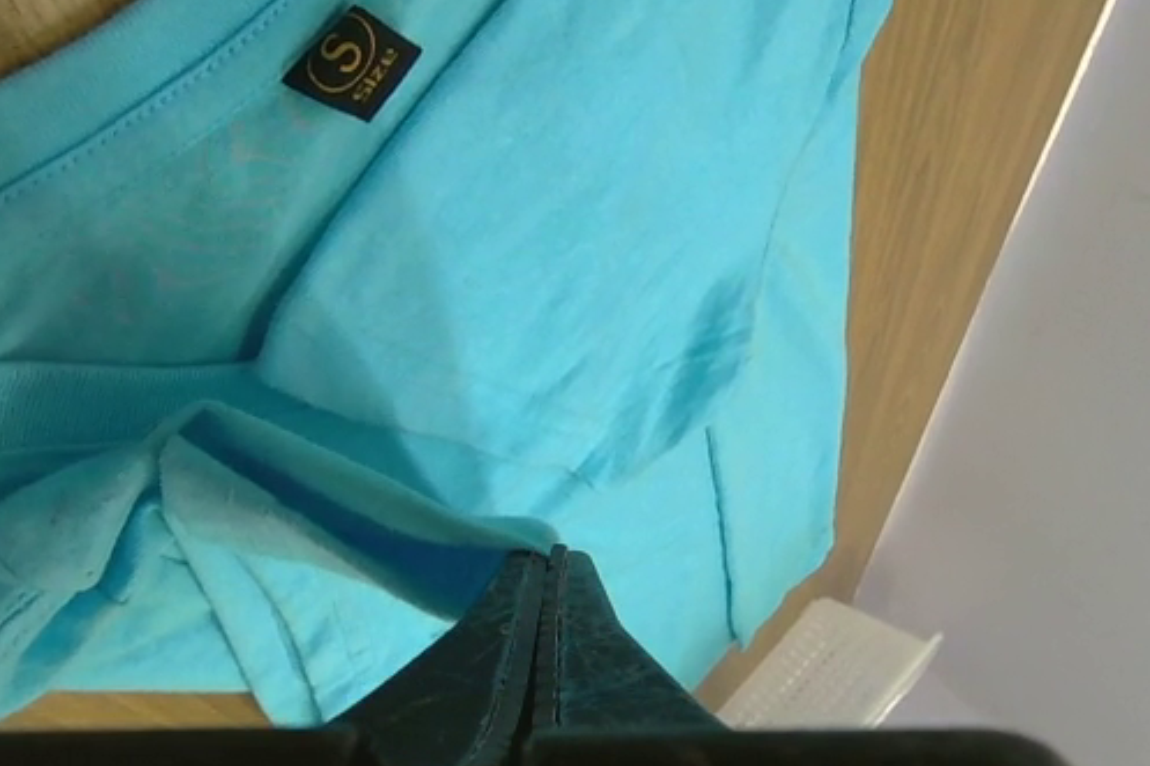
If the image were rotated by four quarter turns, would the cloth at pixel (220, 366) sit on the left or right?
left

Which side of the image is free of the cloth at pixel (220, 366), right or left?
right

